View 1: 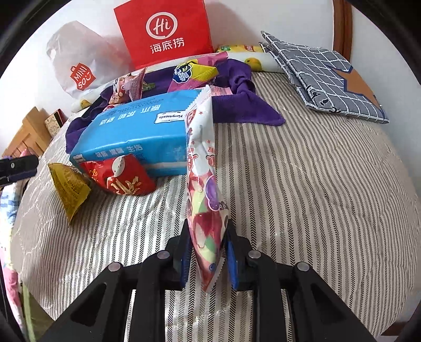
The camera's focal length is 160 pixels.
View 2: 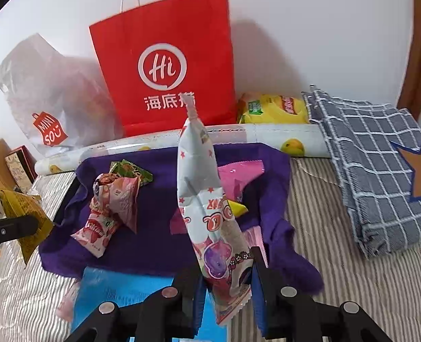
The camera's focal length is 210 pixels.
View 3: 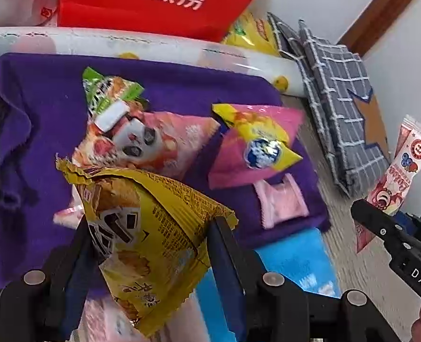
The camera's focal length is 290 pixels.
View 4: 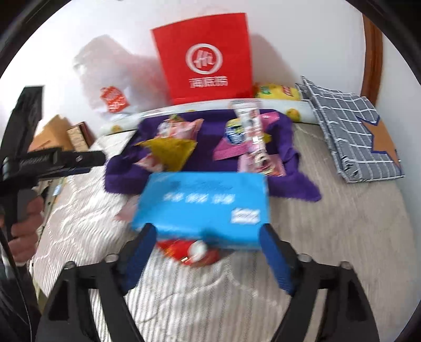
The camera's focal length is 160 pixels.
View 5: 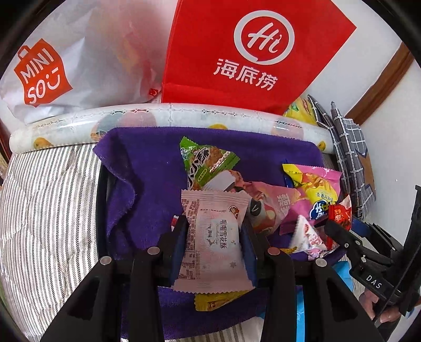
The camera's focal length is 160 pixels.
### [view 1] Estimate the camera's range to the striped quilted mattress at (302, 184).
14cm

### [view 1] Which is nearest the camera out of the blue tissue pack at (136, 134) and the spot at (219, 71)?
the blue tissue pack at (136, 134)

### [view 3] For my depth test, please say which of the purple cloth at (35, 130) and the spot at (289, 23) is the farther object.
the spot at (289, 23)

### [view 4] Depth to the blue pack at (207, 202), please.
17cm

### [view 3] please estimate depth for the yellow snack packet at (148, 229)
10cm

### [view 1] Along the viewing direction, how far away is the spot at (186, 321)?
9cm

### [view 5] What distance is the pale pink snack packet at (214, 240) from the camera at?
10cm

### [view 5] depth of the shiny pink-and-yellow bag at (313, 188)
17cm

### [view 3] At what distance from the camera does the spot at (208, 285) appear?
18cm

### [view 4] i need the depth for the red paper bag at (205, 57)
30cm

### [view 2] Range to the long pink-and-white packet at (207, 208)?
9cm

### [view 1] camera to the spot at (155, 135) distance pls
12cm

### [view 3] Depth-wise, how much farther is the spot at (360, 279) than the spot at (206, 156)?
6cm

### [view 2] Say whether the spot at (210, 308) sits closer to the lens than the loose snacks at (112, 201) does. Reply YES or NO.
YES

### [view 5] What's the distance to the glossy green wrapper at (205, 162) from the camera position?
14cm

